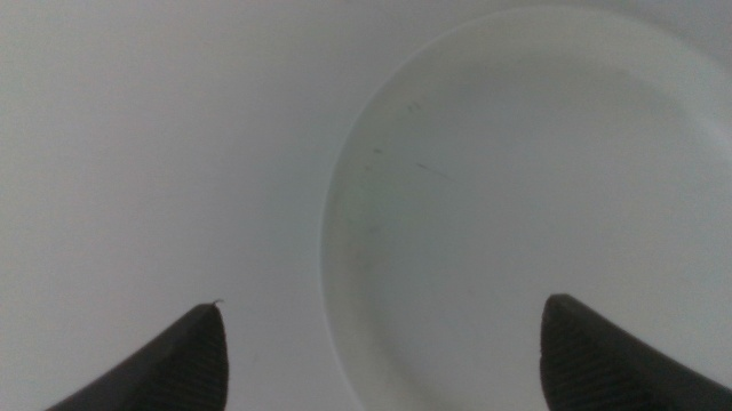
Straight-line distance, the spot at [548, 103] to the white bowl located at [516, 206]: 4.6 centimeters.
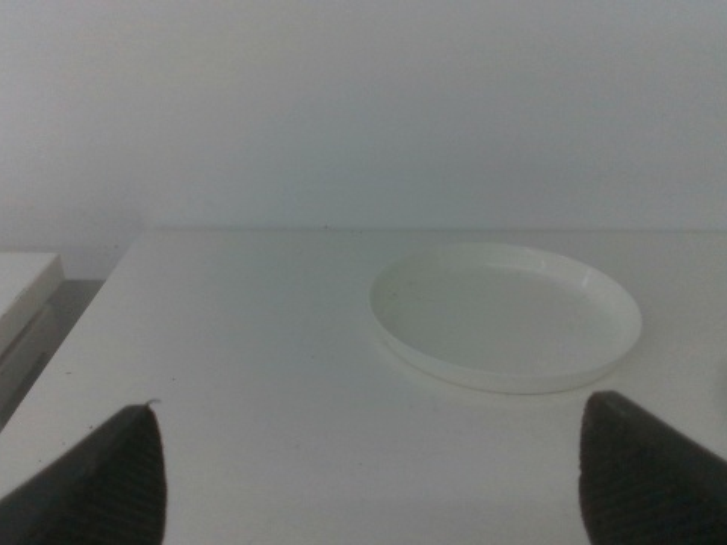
Straight-line distance, the white bowl located at [505, 315] to the spot at [234, 411]: 20.6 centimeters.
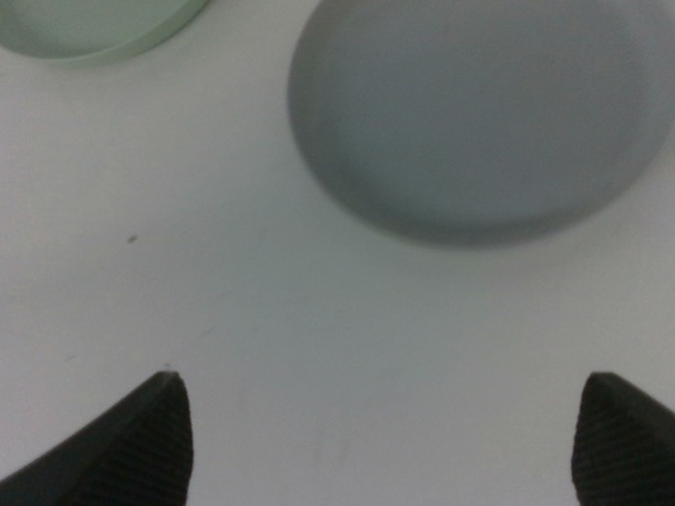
Straight-line distance, the grey bowl located at [484, 114] to the spot at [108, 115]: 21.4 centimeters.
